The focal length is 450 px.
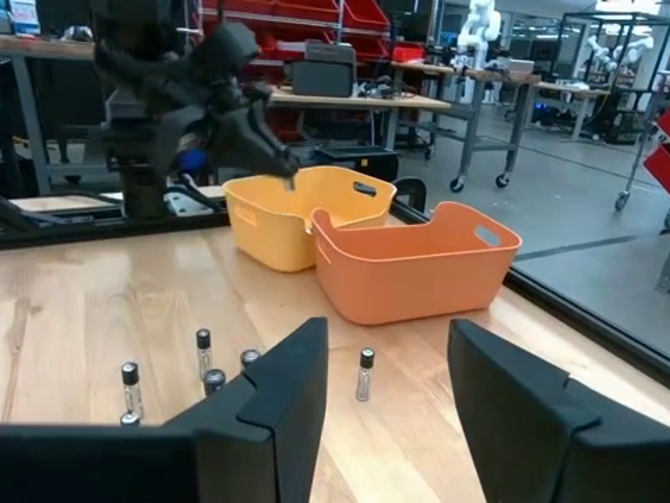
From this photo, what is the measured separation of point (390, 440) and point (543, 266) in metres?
2.593

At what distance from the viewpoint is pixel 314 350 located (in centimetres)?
8.6

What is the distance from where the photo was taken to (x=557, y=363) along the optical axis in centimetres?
40.6

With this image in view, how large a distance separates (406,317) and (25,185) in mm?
2653

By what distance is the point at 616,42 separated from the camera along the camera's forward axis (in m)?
5.298

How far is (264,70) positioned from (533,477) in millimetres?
3510

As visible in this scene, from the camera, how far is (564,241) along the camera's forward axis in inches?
118.68

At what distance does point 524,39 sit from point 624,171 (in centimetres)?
200.9

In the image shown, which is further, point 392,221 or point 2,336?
point 392,221

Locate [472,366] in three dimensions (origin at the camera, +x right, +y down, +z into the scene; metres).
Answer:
(0.027, 0.023, 0.089)

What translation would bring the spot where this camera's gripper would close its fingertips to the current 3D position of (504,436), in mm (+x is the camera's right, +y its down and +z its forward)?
(15, 12, -33)

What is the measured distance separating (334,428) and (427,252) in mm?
289

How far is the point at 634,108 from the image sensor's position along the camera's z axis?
209.54 inches

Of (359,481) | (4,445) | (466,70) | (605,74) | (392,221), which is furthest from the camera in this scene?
(605,74)

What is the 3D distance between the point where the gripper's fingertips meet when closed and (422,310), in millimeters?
353

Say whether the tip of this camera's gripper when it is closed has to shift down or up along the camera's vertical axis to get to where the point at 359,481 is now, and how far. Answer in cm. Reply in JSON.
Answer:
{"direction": "down", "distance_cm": 12.6}

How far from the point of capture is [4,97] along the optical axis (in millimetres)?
2174

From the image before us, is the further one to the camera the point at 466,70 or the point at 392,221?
the point at 466,70

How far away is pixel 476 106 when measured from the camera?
11.186ft

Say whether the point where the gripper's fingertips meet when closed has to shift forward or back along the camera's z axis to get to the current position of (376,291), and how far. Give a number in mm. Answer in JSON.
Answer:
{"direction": "forward", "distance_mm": 313}

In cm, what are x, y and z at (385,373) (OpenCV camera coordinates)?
(4.3, 10.3, 38.0)

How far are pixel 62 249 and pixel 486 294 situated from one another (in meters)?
0.489

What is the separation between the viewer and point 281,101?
9.260 feet

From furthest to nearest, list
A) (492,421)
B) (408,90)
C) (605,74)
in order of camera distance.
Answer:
(605,74), (408,90), (492,421)

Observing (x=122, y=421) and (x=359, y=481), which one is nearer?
(x=359, y=481)

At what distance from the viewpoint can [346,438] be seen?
31.5cm

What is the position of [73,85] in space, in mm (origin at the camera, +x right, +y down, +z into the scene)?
(-1201, -760, 2111)
